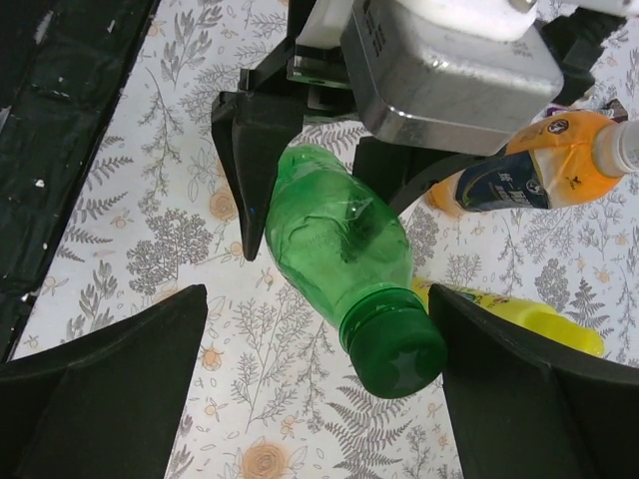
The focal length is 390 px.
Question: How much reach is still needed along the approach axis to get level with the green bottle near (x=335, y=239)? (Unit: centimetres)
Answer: 2.0 cm.

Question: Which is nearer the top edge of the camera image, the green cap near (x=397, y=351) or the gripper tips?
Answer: The gripper tips.

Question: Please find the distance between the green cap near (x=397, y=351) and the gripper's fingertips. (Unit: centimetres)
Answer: 4.3 cm.

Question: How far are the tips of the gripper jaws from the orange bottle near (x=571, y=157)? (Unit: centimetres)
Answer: 21.1 cm.

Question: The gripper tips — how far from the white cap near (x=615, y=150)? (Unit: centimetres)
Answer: 21.3 cm.

